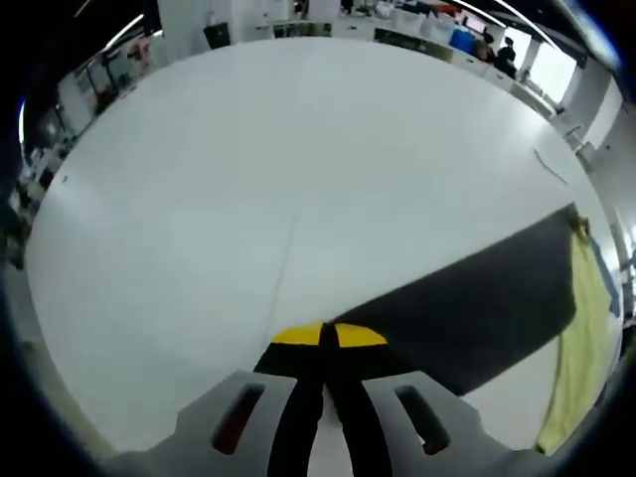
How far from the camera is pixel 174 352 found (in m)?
0.10

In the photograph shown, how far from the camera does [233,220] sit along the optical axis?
0.15 metres

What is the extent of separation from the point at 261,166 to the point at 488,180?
25.2 cm

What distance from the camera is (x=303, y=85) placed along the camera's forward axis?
273mm

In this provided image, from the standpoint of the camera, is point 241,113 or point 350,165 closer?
point 350,165

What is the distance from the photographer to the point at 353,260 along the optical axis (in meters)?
0.14

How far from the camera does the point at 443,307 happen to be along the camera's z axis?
4.70 inches

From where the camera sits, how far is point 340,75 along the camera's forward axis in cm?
30.4

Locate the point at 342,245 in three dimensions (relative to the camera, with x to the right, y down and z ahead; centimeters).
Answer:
(1.1, 0.9, 14.7)

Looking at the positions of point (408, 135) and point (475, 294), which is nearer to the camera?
point (475, 294)

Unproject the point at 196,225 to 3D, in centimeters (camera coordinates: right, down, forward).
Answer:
(-10.8, -0.6, 15.1)

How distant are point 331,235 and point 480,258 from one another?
0.12 metres

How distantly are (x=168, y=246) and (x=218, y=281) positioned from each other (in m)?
0.06

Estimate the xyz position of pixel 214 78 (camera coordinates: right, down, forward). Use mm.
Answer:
(-255, -351, 330)

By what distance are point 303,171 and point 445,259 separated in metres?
0.14

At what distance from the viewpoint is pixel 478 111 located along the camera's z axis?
292 millimetres

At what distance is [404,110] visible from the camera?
24.6 centimetres

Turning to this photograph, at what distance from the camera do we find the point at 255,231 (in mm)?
150

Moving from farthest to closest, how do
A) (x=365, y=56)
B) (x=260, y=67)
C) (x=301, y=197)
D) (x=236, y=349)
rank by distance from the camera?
(x=365, y=56) → (x=260, y=67) → (x=301, y=197) → (x=236, y=349)

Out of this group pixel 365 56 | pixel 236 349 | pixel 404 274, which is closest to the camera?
pixel 236 349

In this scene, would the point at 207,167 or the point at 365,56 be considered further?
the point at 365,56

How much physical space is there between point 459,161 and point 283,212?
0.20 metres

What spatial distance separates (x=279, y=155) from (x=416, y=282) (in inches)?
6.37
